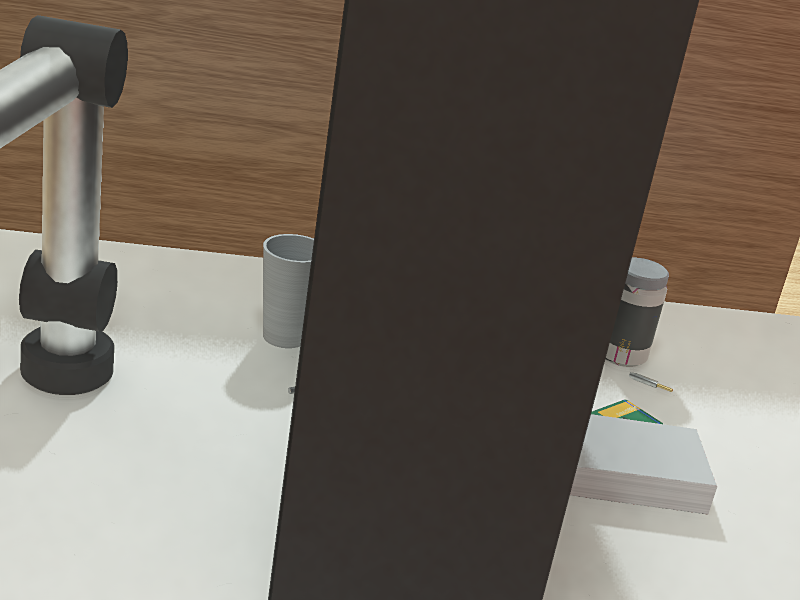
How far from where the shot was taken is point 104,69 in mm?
1004

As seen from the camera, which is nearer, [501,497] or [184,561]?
[501,497]

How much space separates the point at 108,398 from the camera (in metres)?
1.151

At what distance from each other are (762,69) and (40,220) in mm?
1038

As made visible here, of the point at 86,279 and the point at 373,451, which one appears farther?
the point at 86,279

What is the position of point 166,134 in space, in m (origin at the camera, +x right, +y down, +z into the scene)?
(-0.324, -0.229, 1.664)

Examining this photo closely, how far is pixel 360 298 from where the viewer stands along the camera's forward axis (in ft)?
2.530

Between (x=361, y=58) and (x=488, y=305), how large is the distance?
0.579ft

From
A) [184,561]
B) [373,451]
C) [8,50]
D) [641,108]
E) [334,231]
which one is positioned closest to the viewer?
[641,108]

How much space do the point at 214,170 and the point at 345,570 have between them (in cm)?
93.3

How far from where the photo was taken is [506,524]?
2.751 ft

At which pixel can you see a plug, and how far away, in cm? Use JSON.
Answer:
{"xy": [648, 381], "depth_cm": 132.9}

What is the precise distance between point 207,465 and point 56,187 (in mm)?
281

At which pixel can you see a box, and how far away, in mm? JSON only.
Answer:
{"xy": [644, 465], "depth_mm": 1125}

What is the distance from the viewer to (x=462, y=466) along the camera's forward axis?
0.821 metres

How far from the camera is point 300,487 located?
84.1cm

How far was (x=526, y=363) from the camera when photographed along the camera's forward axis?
78.1cm

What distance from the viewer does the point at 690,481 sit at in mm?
1112

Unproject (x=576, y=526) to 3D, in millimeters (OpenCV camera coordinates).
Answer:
(159, 204, 1081)
